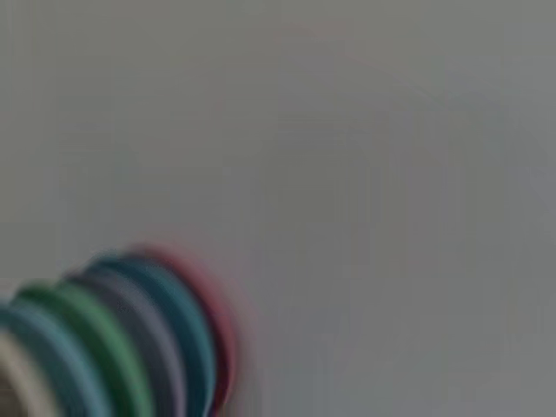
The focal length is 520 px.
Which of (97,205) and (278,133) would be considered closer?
(278,133)

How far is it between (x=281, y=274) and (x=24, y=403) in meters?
0.214

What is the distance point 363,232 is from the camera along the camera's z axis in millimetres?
406

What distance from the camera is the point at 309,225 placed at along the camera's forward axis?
430mm

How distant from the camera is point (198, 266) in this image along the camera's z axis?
50.4cm

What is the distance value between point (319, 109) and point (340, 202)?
0.242ft

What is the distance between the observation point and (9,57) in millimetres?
586

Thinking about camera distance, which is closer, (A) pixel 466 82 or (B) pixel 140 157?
(A) pixel 466 82

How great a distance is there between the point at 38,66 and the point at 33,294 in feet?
0.920

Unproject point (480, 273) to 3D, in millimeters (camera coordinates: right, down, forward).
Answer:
(136, 44, 366)

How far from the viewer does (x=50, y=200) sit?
1.971ft

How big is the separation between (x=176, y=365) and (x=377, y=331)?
161 mm

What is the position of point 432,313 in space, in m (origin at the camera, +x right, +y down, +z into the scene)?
(0.110, 0.077, 0.391)

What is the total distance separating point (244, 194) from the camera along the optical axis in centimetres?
45.8

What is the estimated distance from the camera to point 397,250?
395 millimetres

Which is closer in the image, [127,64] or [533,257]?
[533,257]

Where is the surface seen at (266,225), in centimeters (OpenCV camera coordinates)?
(-1.5, 1.4, 45.3)

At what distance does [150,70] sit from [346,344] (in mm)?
300

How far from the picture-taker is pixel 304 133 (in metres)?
0.415

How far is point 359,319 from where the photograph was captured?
16.77 inches

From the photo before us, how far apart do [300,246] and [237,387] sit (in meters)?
0.175
